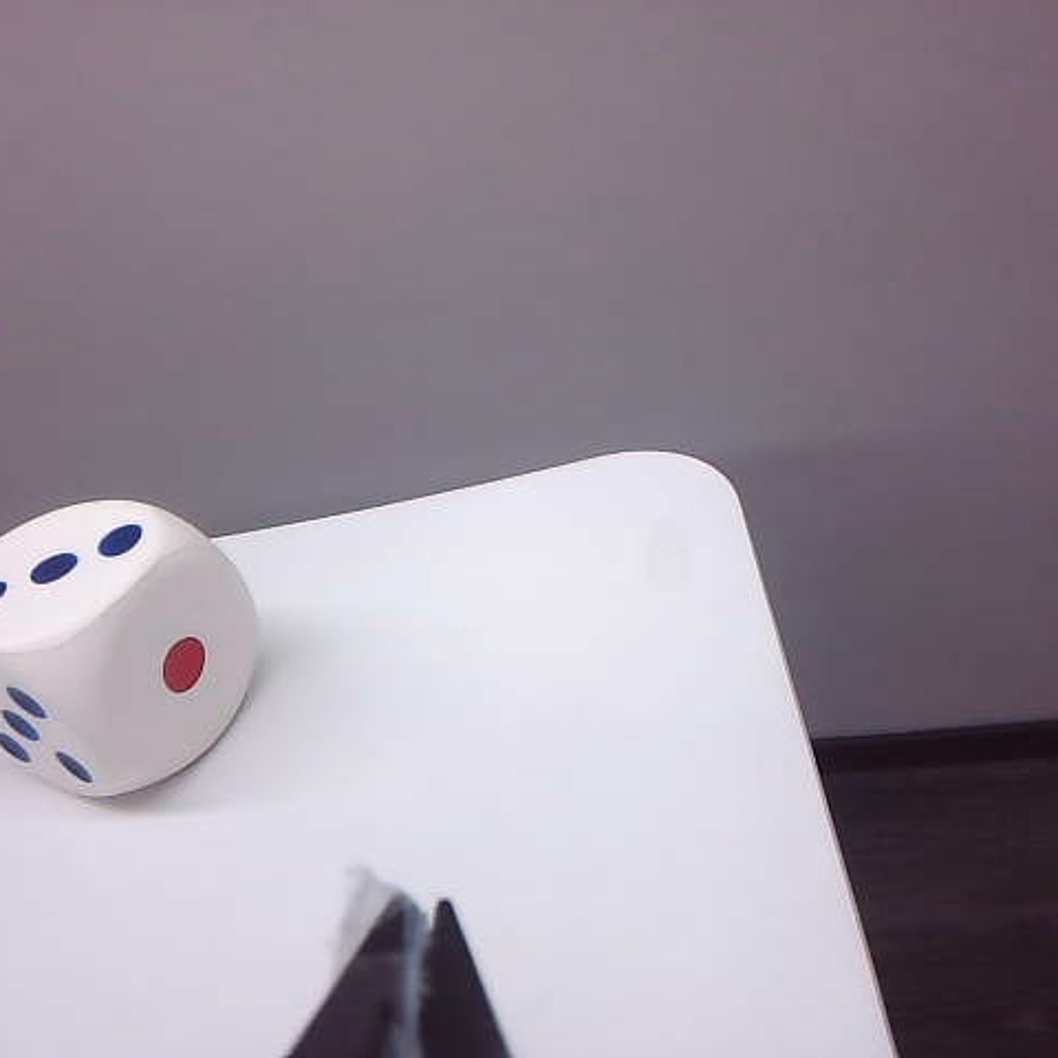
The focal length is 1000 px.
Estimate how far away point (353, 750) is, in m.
0.38
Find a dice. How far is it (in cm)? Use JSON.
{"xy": [95, 649], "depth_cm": 32.9}
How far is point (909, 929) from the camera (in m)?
1.08
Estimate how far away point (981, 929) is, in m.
1.06
